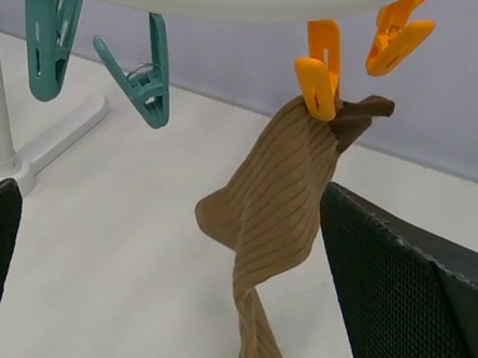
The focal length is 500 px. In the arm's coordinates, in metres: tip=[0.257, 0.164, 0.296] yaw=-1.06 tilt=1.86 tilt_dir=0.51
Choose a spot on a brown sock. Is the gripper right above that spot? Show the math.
Brown sock: pixel (264, 215)
Where the gripper would land: below the image
Gap right in the image ≈ 0.056 m
Gap up in the image ≈ 0.105 m
Image right, in the arm's axes = (cos(yaw), sin(yaw)) = (cos(-1.06), sin(-1.06)) = (0.489, -0.872)
Image up, in the arm's axes = (-sin(yaw), cos(yaw)) = (0.872, 0.489)
Move = gap right · image right + gap up · image up = 0.056 · (0.489, -0.872) + 0.105 · (0.872, 0.489) = (0.119, 0.003) m
Goal = tip + move = (0.257, 0.164) + (0.119, 0.003) = (0.376, 0.167) m
Length of the move = √(0.119² + 0.003²) = 0.119 m
Lined up (within 0.02 m)? 0.119 ≥ 0.02, so no
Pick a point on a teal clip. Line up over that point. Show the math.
Teal clip: pixel (51, 9)
Where the gripper would land: below the image
Gap right in the image ≈ -0.056 m
Gap up in the image ≈ 0.109 m
Image right, in the arm's axes = (cos(yaw), sin(yaw)) = (cos(-1.06), sin(-1.06)) = (0.489, -0.872)
Image up, in the arm's axes = (-sin(yaw), cos(yaw)) = (0.872, 0.489)
Move = gap right · image right + gap up · image up = -0.056 · (0.489, -0.872) + 0.109 · (0.872, 0.489) = (0.068, 0.102) m
Goal = tip + move = (0.257, 0.164) + (0.068, 0.102) = (0.325, 0.266) m
Length of the move = √(0.068² + 0.102²) = 0.123 m
Lined up before moving (within 0.02 m)? 0.123 ≥ 0.02, so no
